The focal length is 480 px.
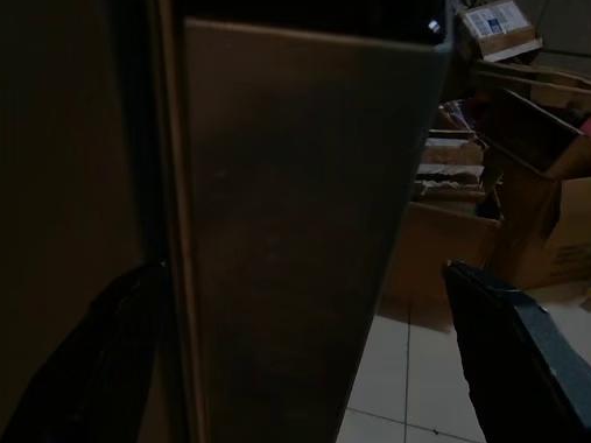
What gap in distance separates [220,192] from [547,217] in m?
1.004

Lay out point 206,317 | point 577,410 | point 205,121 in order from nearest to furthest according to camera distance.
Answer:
point 577,410
point 205,121
point 206,317

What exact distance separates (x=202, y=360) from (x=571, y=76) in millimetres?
1070

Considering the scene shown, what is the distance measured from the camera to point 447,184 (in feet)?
2.983

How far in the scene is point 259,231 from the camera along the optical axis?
11.5 centimetres

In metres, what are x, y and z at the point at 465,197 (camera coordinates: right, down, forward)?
(0.323, -0.044, 0.919)

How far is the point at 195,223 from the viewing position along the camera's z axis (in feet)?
0.380

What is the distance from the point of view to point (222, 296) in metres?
0.131

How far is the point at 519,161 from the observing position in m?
0.952

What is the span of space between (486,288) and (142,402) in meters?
0.070

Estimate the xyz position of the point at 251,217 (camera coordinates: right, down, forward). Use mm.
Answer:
(-10, -1, 112)

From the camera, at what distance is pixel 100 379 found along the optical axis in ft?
0.233

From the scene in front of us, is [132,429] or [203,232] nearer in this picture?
[132,429]

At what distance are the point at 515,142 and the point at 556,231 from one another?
196 mm

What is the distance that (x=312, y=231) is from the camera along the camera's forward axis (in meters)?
0.114

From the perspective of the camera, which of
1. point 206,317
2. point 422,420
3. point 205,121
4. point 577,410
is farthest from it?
point 422,420

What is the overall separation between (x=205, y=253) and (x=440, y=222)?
842 mm

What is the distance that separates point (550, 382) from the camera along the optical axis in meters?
0.072

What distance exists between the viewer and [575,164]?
3.037ft

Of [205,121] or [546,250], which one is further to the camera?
[546,250]

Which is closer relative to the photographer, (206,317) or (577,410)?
(577,410)

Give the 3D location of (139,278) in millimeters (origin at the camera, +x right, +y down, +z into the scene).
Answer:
(-32, 12, 96)

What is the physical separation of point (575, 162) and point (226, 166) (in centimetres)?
98.7
